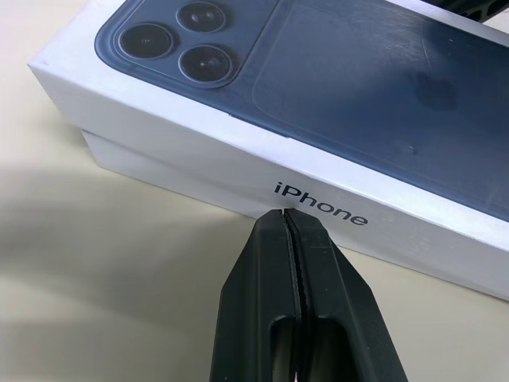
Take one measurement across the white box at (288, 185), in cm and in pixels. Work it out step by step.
Real span ≈ 15.0 cm
Edge pixels: (47, 46), (460, 284)
Span in the image = √((460 - 47)² + (284 - 46)²) = 477 px
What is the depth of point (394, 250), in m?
0.101
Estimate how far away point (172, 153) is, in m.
0.092
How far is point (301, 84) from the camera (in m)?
0.090
